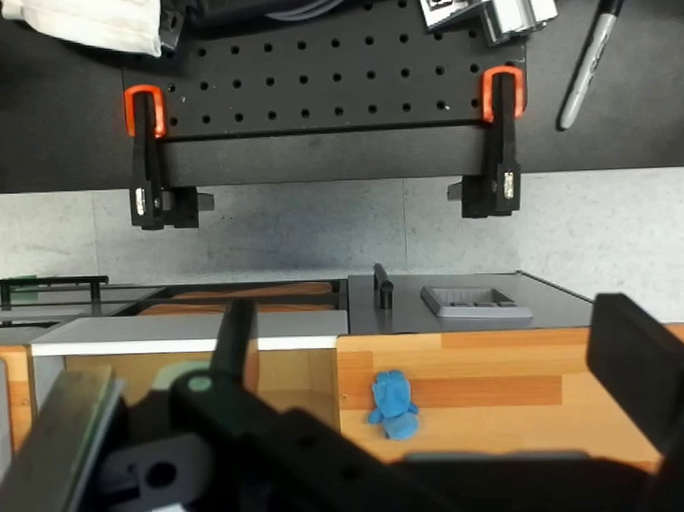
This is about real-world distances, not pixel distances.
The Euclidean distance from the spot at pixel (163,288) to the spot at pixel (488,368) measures 0.77 m.
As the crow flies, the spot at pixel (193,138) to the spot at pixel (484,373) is 0.37 m.
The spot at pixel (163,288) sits 1.20 m from the camera.
